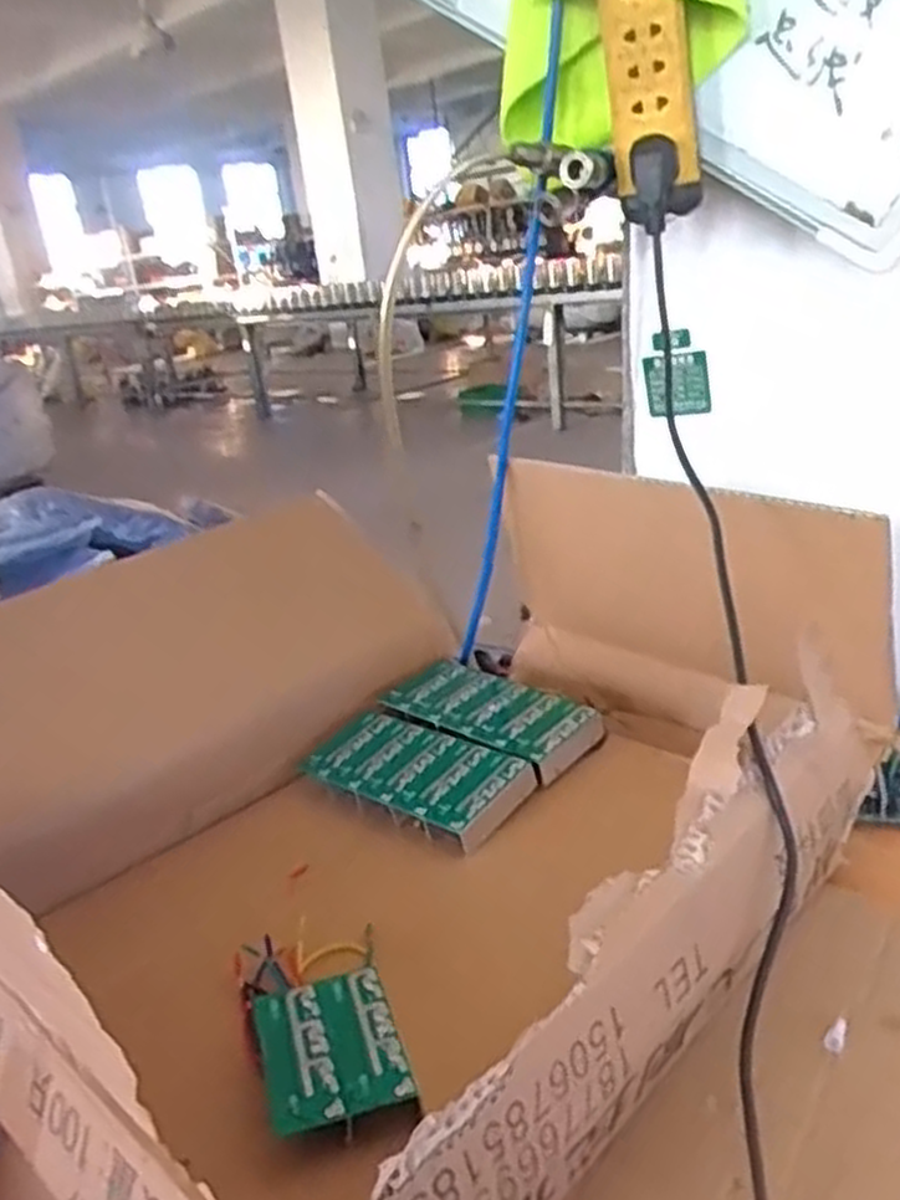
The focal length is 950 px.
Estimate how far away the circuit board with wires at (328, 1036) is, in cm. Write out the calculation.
Endpoints: (300, 944), (346, 1134)
True size ≈ 9.9 cm
Size in pixels = √((346 − 300)² + (1134 − 944)²) = 195 px
Distance = focal length × true size ÷ size in pixels = 950 × 9.9 ÷ 195 = 48.2 cm
